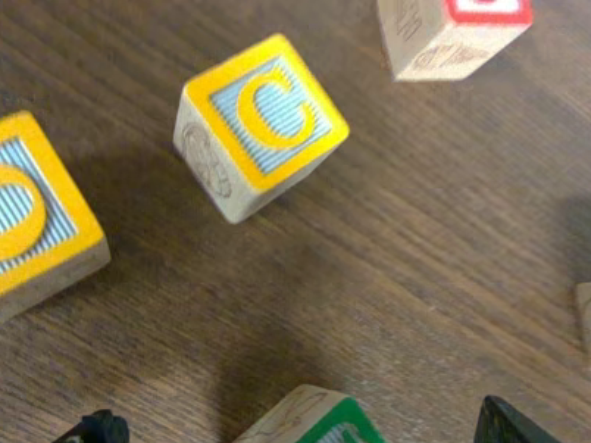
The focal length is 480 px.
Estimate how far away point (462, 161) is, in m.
0.163
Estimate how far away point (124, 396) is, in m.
0.120
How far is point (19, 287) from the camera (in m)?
0.092
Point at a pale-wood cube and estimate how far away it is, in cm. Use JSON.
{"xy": [443, 34], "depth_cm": 13.7}
